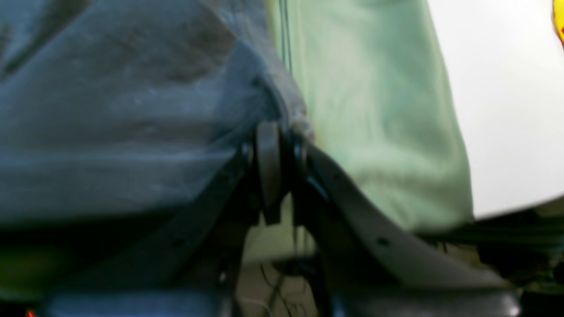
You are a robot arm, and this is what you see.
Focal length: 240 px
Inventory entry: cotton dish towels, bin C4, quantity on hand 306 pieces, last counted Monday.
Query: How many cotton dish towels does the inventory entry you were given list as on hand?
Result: 306 pieces.
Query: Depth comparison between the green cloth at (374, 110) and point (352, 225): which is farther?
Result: The green cloth at (374, 110)
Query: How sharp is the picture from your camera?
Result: It's rather blurry, with soft edges across much of the view.
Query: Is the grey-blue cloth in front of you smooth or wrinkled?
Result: Wrinkled.
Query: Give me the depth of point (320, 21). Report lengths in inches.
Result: 9.3 in
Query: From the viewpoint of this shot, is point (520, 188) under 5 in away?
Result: No
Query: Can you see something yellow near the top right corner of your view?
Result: Yes, a small part of something yellow.
